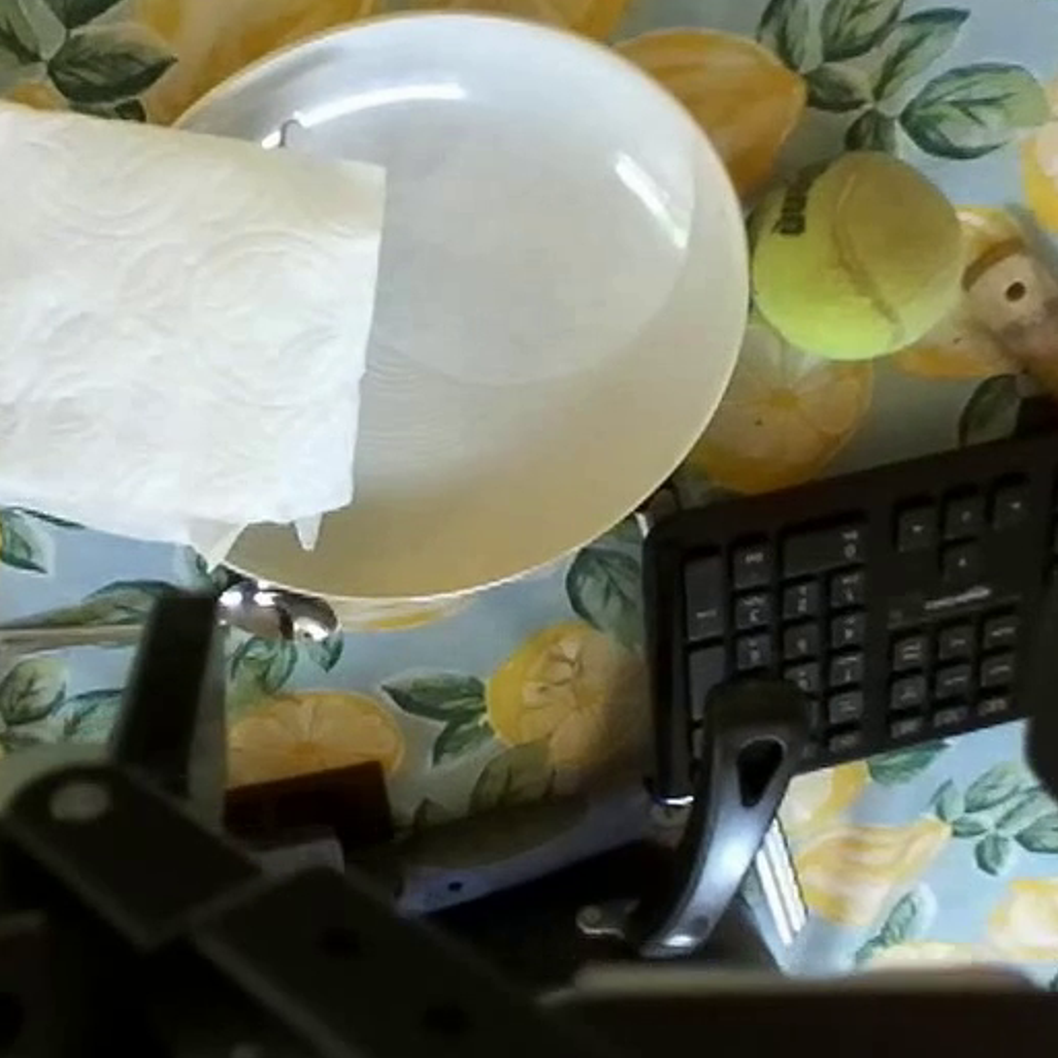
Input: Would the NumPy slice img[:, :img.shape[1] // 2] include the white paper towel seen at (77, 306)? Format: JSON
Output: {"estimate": "yes"}
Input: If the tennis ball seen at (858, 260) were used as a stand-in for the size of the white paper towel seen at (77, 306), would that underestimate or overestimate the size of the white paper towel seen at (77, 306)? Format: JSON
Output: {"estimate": "underestimate"}
